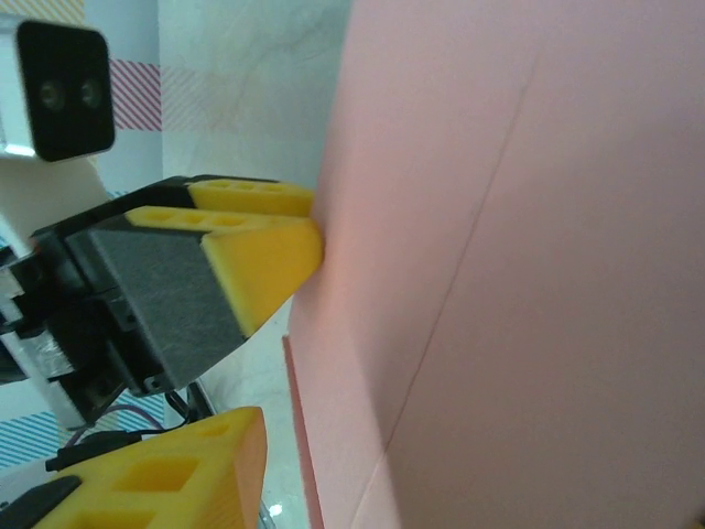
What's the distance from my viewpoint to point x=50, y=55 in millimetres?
Approximately 138mm.

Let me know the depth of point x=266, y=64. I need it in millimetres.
Depth: 278mm.

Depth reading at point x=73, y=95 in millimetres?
Roughly 148mm.

